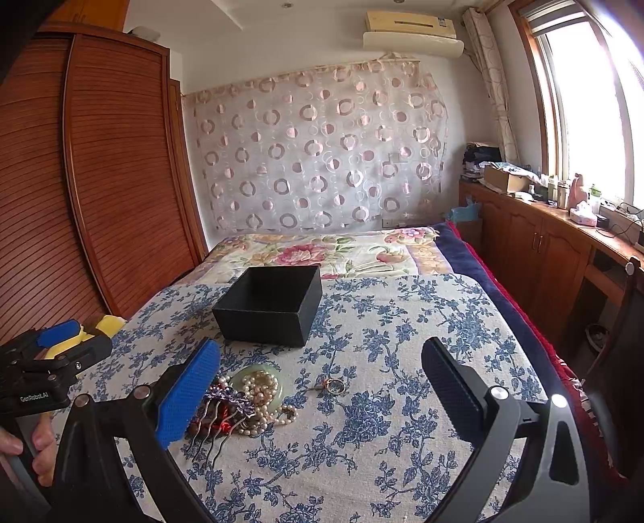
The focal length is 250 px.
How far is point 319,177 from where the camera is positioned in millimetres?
2036

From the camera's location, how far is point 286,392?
0.25 m

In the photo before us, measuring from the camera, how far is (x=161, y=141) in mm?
1012

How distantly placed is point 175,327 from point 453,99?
96.86 inches

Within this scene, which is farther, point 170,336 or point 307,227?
point 307,227

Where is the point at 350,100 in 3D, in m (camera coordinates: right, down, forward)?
(0.249, -1.428, 1.699)

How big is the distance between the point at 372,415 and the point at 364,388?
0.04 metres

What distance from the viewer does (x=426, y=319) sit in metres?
0.33

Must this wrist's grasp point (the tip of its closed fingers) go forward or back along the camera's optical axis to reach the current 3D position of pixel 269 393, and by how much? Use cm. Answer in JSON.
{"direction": "forward", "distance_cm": 9.8}

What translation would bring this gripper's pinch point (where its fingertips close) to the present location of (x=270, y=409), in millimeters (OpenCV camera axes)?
(-52, 104, 91)

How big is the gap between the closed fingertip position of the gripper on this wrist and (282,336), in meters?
0.19

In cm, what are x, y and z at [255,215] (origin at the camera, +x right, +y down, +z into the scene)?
(-60.9, -52.7, 223.0)

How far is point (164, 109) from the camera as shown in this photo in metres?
0.97

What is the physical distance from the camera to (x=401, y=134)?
1781mm

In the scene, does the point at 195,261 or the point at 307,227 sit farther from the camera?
the point at 307,227

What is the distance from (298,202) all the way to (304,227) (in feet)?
0.78

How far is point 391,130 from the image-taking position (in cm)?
177.9

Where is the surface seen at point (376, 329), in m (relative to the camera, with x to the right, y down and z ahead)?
(0.078, 0.079, 0.329)

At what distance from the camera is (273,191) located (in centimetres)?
211.8

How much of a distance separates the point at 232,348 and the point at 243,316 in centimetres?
6.0

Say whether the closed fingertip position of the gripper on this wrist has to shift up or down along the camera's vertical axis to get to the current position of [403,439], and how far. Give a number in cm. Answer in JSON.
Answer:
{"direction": "down", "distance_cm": 11.8}

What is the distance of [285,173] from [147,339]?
195.0 centimetres

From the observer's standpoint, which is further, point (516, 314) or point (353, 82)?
point (353, 82)

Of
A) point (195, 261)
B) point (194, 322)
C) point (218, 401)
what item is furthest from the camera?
point (195, 261)

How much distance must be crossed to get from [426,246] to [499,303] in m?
0.59

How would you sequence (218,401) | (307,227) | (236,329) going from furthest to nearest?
1. (307,227)
2. (236,329)
3. (218,401)

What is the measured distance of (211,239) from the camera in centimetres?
236.0
